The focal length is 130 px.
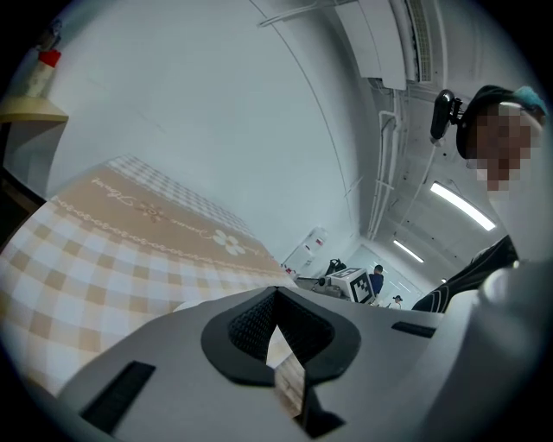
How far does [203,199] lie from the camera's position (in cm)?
83.4

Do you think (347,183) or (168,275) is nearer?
(168,275)

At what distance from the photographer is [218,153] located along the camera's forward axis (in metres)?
0.826

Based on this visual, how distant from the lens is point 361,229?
4.248m

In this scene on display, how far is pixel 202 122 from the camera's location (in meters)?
0.658

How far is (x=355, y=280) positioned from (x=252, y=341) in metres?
0.201

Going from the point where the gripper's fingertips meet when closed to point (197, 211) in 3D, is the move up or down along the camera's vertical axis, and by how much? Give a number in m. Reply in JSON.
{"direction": "up", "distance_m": 0.108}

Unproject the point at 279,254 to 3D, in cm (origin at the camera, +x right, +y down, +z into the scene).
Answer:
(5.4, 51.3, 200.8)

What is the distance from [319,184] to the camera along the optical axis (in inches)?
66.24

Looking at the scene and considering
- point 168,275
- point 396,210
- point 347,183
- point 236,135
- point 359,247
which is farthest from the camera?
point 359,247

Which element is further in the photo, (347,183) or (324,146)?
(347,183)

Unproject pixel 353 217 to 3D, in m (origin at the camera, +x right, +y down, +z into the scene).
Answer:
(2.066, -0.096, 3.174)

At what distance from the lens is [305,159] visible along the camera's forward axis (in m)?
1.324

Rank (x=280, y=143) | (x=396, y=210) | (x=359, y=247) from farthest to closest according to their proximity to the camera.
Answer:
(x=359, y=247)
(x=396, y=210)
(x=280, y=143)

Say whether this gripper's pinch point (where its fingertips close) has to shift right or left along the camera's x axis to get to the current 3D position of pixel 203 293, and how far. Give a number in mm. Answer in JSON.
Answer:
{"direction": "left", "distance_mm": 181}

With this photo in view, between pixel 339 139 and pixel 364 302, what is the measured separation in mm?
1884

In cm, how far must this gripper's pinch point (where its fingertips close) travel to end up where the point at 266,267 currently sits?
59.2

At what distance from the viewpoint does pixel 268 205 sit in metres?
1.358

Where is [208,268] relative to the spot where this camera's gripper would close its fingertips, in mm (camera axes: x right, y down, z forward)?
(-211, 87, 246)

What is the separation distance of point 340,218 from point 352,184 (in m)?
0.785

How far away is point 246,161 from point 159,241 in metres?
0.889

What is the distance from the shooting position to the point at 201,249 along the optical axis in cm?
40.2

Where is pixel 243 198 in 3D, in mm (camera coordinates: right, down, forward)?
(-295, -211, 1143)

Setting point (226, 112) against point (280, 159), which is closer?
point (226, 112)

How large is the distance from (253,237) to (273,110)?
3.379 ft

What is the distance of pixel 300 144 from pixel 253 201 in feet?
2.427

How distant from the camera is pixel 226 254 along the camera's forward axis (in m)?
0.498
